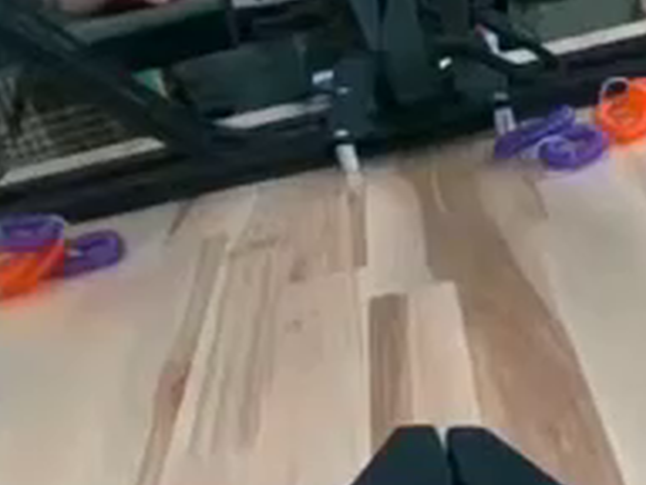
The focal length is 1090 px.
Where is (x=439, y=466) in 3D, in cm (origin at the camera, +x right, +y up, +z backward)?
(1.0, -1.9, -9.4)

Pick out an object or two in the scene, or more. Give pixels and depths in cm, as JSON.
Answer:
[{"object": "heaps", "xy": [52, 254], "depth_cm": 69.3}]

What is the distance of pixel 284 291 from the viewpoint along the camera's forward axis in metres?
0.587

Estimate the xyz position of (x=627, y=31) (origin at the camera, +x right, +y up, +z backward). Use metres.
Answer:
(0.222, 0.153, -0.801)

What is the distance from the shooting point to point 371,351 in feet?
1.639

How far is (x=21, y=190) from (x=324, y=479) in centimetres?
44.3

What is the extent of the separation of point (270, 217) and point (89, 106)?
18.8cm

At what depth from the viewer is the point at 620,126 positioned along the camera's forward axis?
26.37 inches

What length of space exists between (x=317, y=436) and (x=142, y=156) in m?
0.388

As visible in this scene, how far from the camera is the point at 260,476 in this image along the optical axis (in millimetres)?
429

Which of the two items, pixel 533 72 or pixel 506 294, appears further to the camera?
pixel 533 72

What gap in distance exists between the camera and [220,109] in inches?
31.76

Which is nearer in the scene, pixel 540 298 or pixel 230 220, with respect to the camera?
pixel 540 298

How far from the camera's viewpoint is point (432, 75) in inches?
27.77

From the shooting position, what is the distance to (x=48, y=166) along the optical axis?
0.802 m

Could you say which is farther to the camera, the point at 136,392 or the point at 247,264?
the point at 247,264

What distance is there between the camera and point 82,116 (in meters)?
0.809

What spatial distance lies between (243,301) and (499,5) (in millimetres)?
207
